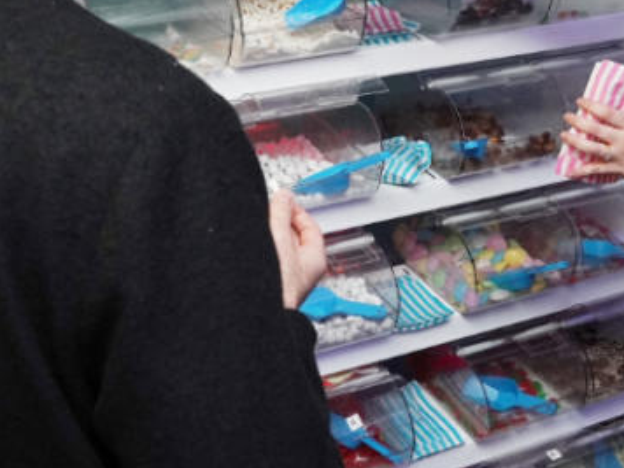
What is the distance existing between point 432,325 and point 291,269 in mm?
990

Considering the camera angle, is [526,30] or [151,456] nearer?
[151,456]

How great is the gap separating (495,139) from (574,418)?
27.0 inches

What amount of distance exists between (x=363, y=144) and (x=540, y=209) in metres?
0.50

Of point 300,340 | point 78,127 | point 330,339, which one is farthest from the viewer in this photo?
point 330,339

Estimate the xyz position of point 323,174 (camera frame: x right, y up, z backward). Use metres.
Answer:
(0.02, 0.11, -2.10)

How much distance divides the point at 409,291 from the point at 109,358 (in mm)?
1449

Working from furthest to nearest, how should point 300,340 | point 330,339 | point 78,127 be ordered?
point 330,339 > point 300,340 > point 78,127

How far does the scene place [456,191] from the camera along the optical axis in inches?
89.4

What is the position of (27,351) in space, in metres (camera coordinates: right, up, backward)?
(-0.23, -0.10, -0.98)

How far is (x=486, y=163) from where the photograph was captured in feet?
7.61

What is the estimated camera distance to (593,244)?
243cm

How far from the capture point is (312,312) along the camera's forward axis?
85.5 inches

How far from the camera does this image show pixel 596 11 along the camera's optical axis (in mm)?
2385

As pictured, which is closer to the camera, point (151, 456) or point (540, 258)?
point (151, 456)

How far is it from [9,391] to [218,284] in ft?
0.69

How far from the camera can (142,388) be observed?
97cm

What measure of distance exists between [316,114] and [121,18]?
426 millimetres

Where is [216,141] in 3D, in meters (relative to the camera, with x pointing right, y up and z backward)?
(-0.08, 0.08, -0.96)

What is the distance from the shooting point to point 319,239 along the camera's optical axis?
1.43m

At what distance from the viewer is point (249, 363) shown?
0.99 meters

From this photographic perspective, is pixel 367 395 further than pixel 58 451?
Yes

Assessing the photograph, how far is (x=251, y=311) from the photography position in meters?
0.99
